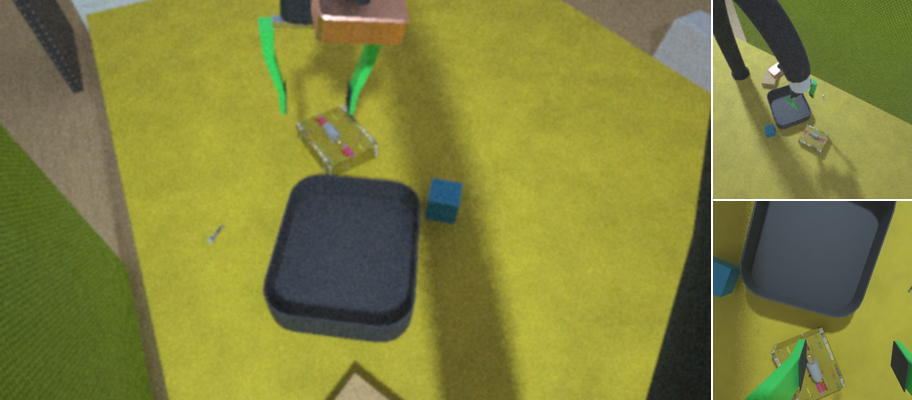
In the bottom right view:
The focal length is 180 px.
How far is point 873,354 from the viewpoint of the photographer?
0.312 meters

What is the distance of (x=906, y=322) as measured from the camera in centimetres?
30.3

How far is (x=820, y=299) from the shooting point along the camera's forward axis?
0.939 ft

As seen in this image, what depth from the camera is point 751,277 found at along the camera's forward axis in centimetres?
27.1

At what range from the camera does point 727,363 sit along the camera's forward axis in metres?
0.304

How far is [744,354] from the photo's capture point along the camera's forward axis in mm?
302

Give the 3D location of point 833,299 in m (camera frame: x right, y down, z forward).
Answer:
(0.033, -0.002, 0.287)

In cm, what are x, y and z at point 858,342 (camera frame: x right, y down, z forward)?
(7.9, 7.2, 30.7)

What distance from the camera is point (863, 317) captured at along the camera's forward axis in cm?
29.8

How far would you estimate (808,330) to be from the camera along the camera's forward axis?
0.979 feet

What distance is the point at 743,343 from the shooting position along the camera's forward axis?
298 mm

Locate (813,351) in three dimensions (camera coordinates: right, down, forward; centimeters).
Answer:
(0.3, 7.7, 27.7)

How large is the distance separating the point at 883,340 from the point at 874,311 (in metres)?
0.056
